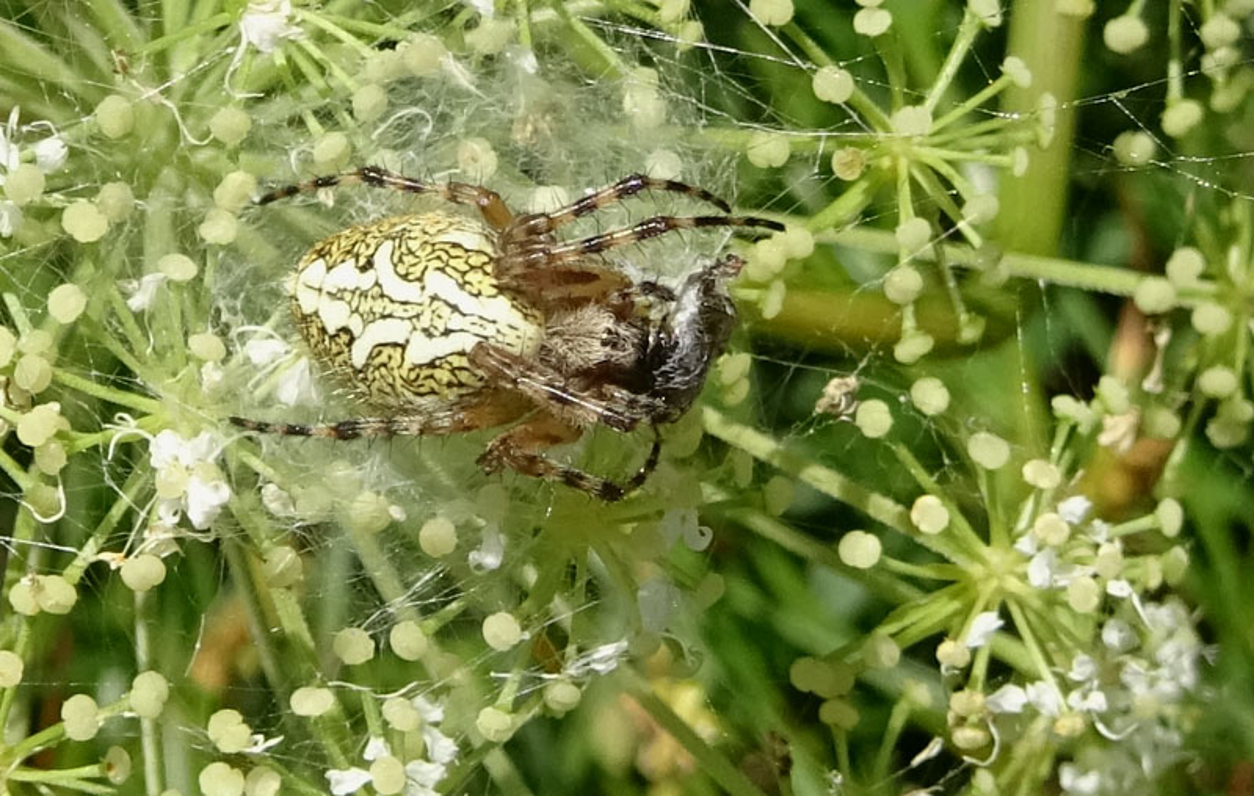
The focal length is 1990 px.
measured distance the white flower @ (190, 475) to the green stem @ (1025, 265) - 32 mm
